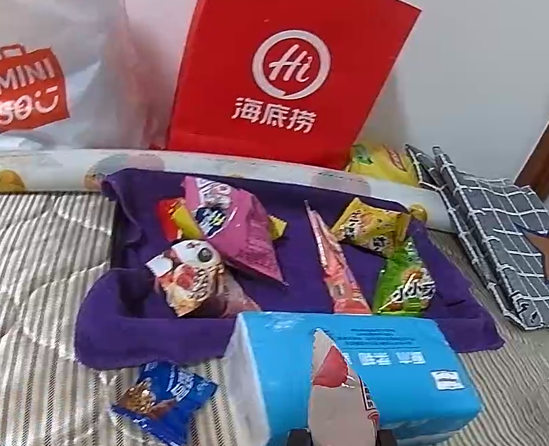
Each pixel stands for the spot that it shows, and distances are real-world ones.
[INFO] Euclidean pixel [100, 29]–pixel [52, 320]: 27 centimetres
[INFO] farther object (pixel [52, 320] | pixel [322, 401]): pixel [52, 320]
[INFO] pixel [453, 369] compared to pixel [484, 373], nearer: pixel [453, 369]
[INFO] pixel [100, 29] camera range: 35 centimetres
